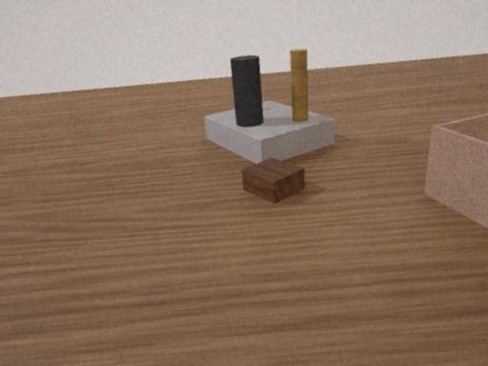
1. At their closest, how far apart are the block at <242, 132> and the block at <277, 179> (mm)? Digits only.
21
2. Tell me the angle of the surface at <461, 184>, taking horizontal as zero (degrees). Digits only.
90
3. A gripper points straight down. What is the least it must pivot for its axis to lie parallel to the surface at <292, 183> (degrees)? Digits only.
0
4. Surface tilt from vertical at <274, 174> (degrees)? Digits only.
90
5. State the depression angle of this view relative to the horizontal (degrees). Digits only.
25
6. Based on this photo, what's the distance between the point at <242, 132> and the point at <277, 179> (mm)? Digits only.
81
